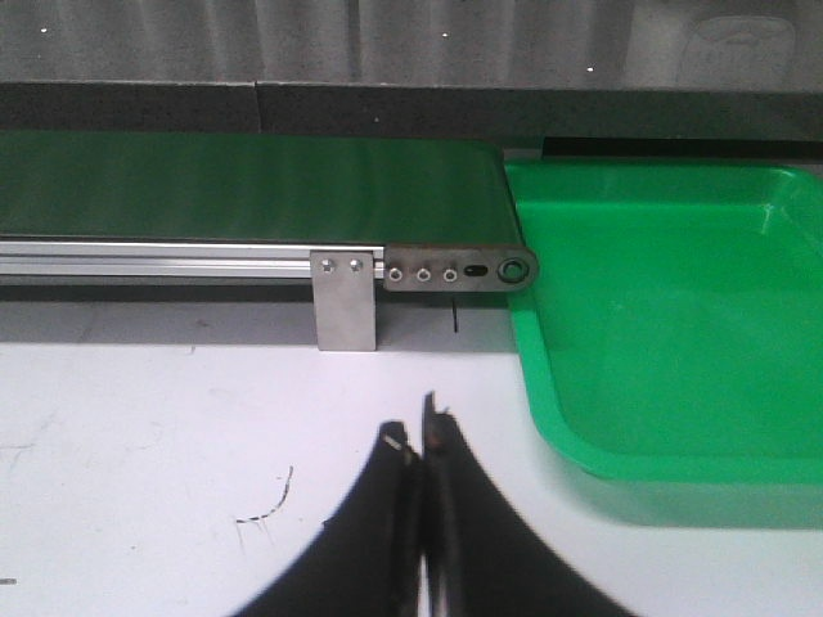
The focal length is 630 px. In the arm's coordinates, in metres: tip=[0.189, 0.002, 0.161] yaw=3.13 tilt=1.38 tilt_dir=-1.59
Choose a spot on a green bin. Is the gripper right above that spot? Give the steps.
Green bin: at (668, 321)
Going straight down, the gripper lands: below the image
Offset right in the image ≈ 0.155 m
Offset up in the image ≈ 0.242 m
Image right, in the arm's axes = (cos(yaw), sin(yaw)) = (cos(3.13), sin(3.13)) = (-1.000, 0.012)
Image up, in the arm's axes = (-sin(yaw), cos(yaw)) = (-0.012, -1.000)
Move = offset right * image right + offset up * image up = 0.155 * (-1.000, 0.012) + 0.242 * (-0.012, -1.000) = (-0.158, -0.240) m
Target = tip + move = (0.189, 0.002) + (-0.158, -0.240) = (0.031, -0.238) m
Distance to move = sqrt((-0.158)^2 + (-0.240)^2) = 0.287 m
Lined up (within 0.02 m)? 0.287 >= 0.02, so no
